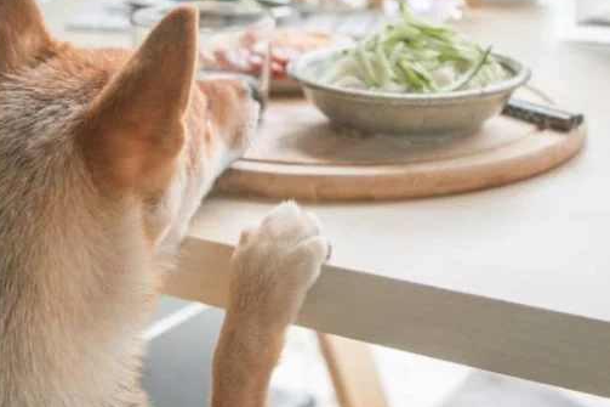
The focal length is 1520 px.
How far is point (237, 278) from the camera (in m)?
1.027
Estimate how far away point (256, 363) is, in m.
1.030
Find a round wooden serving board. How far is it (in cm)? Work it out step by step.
Pixel: (389, 160)
Endpoints: (218, 182), (579, 150)
Size in the image = sqrt((579 - 218)**2 + (182 - 150)**2) = 362 px
Real size ~ 27.0 cm
Distance = focal length * real size / size in the image = 1520 * 27.0 / 362 = 113.4 cm
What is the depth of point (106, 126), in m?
0.923
